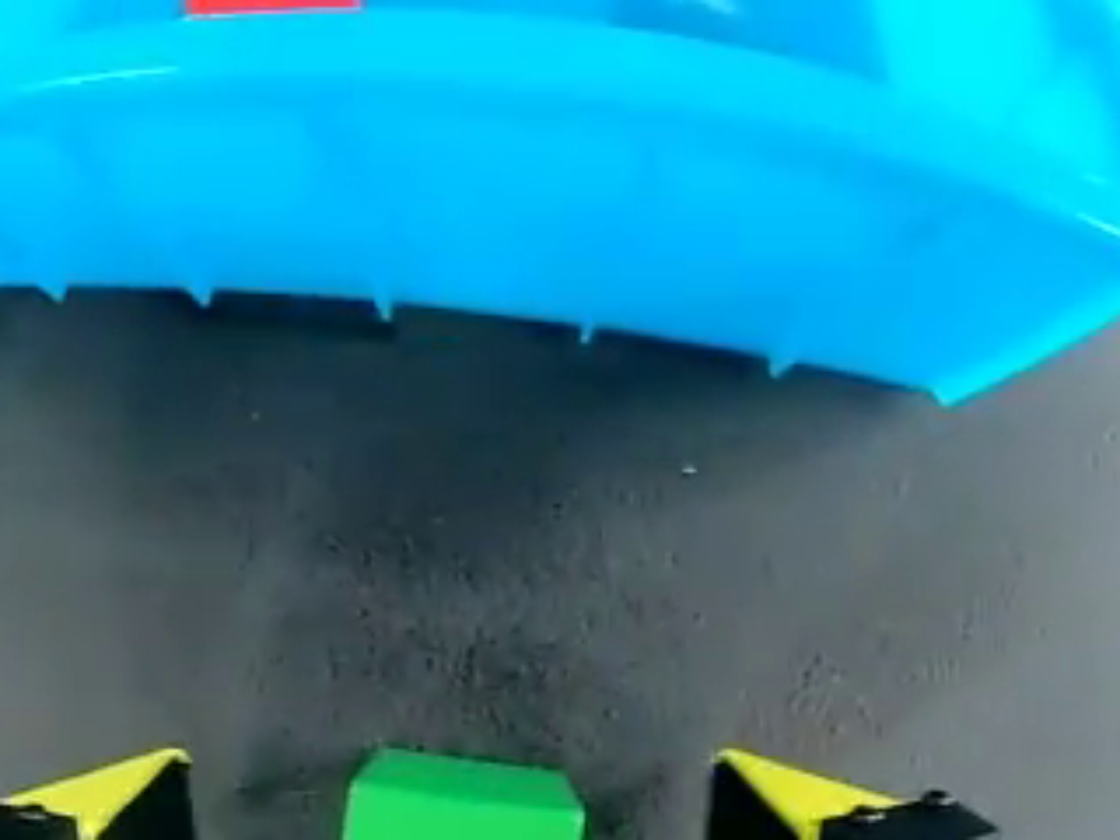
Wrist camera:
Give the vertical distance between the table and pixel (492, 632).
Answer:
0.0 cm.
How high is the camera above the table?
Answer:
12.0 cm.
